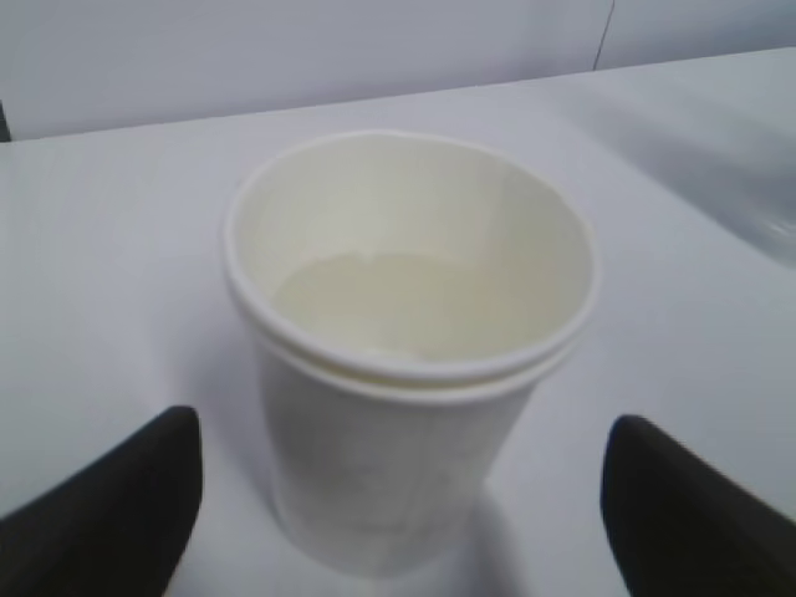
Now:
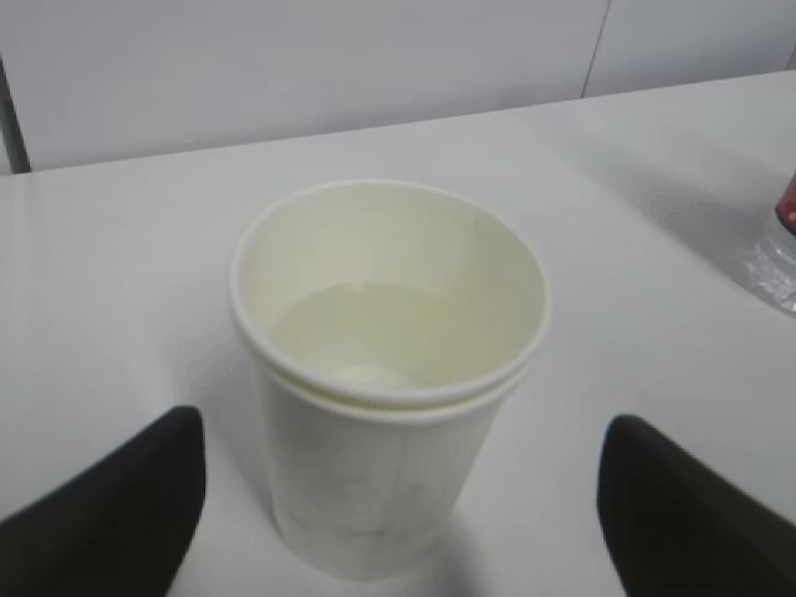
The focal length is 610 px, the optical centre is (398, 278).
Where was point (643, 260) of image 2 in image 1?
[670, 234]
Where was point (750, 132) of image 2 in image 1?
[772, 105]
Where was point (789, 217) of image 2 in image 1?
out of view
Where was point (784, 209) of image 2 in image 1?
out of view
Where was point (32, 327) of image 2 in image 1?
[10, 305]
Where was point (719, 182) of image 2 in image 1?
[744, 155]
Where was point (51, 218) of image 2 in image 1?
[33, 190]
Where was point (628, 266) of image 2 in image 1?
[654, 241]
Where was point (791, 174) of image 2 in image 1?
out of view
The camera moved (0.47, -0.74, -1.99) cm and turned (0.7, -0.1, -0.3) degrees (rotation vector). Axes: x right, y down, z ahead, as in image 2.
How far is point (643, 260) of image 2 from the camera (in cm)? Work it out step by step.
Match in image 1: (670, 234)
Lens distortion: small
Without the rotation = (670, 234) rotated by (-0.7, 0.1, 0.3) degrees = (671, 243)
Disparity in x = 671 − 643 = 28 px
Pixels from centre = 671 − 398 = 273 px
Depth = (focal length × move right − pixels from centre × move ahead) ÷ disparity = (610 × 0.47 − 273 × (-1.99)) ÷ 28 = (286.7 − (-543.27)) ÷ 28 = 829.97 ÷ 28 = 29.6 cm
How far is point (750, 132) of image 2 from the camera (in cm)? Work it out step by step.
Match in image 1: (772, 105)
Lens distortion: small
Without the rotation = (772, 105) rotated by (-0.7, 0.1, 0.3) degrees = (773, 115)
Disparity in x = 773 − 750 = 23 px
Pixels from centre = 773 − 398 = 375 px
Depth = (focal length × move right − pixels from centre × move ahead) ÷ disparity = (610 × 0.47 − 375 × (-1.99)) ÷ 23 = (286.7 − (-746.25)) ÷ 23 = 1032.95 ÷ 23 = 44.9 cm
